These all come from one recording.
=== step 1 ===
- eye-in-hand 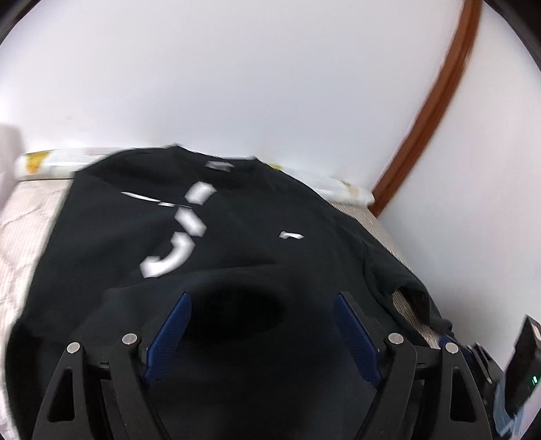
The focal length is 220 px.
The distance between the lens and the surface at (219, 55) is 28.6 cm.
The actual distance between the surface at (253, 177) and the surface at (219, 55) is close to 24.2 cm.
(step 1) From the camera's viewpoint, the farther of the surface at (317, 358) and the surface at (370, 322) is the surface at (317, 358).
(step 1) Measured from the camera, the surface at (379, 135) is 53.7 cm away.
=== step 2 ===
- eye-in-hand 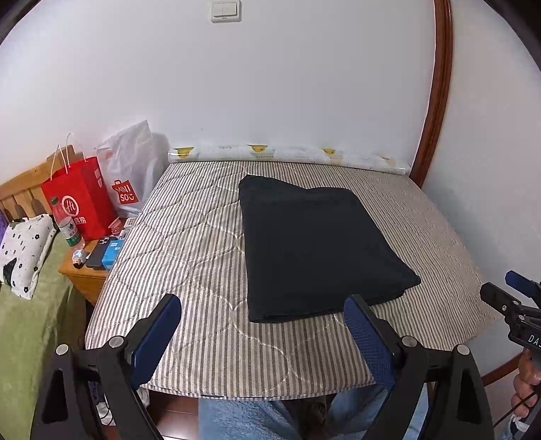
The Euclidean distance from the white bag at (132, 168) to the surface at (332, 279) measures 64.6 cm.
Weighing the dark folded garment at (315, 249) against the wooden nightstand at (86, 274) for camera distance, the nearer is the dark folded garment.
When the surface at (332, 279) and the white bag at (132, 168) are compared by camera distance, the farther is the white bag at (132, 168).
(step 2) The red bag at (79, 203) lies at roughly 50.3 cm from the camera.
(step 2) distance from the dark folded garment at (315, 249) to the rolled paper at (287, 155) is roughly 43.4 cm
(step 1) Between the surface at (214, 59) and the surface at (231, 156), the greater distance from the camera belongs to the surface at (231, 156).
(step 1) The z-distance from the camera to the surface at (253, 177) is 40.6 cm.
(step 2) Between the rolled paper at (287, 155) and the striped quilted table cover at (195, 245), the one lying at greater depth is the rolled paper.
